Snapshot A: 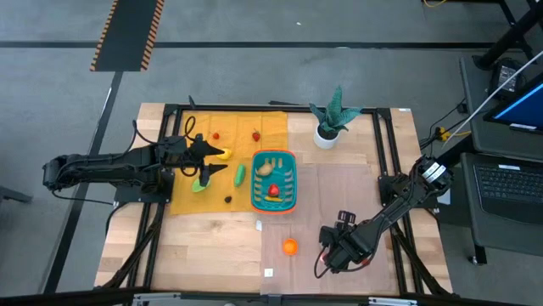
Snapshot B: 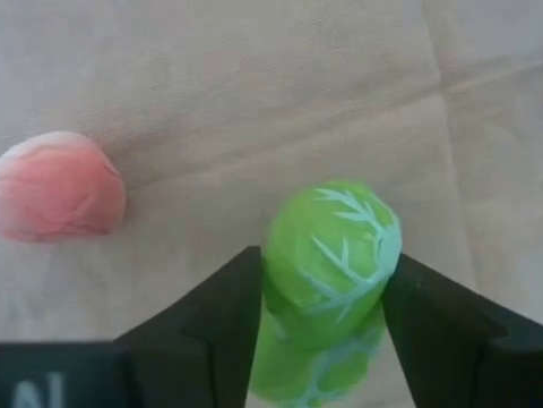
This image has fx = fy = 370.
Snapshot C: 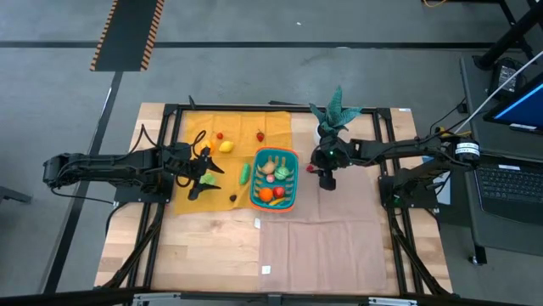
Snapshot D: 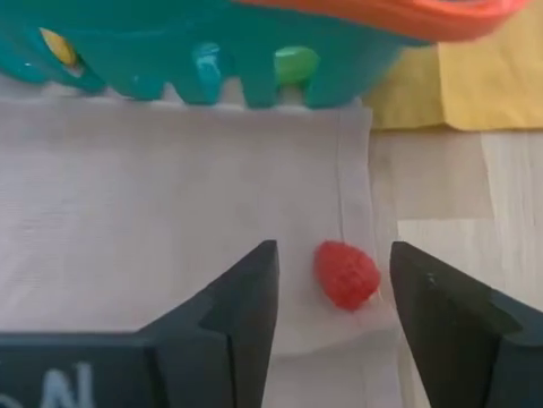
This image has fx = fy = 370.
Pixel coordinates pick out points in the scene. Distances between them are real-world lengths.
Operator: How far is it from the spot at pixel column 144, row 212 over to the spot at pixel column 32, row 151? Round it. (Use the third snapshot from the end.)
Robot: 4 cm
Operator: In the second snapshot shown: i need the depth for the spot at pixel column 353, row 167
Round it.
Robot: 12 cm
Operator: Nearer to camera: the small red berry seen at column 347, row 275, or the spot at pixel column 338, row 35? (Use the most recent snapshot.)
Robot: the spot at pixel column 338, row 35
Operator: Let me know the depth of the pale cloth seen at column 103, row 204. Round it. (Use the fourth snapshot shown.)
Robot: 16 cm
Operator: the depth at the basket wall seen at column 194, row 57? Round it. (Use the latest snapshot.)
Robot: 13 cm
